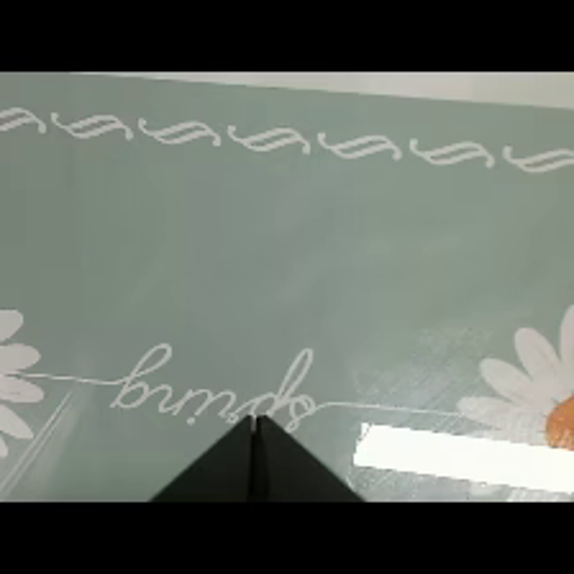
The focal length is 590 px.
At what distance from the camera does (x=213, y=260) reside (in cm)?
26.6

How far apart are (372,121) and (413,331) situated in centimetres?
9.8

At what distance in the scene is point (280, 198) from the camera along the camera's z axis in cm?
25.2

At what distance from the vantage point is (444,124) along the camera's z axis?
23.5cm

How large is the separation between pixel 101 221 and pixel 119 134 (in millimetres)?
39

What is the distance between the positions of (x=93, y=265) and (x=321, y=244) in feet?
0.34

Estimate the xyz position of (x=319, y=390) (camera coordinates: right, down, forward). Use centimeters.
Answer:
(3.5, 3.6, 29.3)

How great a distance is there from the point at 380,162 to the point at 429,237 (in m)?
0.04

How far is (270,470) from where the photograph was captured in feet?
0.51

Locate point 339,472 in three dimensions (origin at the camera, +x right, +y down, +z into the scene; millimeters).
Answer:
(48, 82, 312)

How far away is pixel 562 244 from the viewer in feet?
0.83

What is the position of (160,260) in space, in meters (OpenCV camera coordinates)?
(-0.041, -0.027, 0.268)

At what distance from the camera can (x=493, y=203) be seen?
0.810 feet

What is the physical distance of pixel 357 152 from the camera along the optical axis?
242 millimetres

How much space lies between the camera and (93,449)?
31.9 centimetres

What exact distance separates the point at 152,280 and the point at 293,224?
7.0 cm

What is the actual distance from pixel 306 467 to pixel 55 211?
6.83 inches

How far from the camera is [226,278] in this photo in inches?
10.61
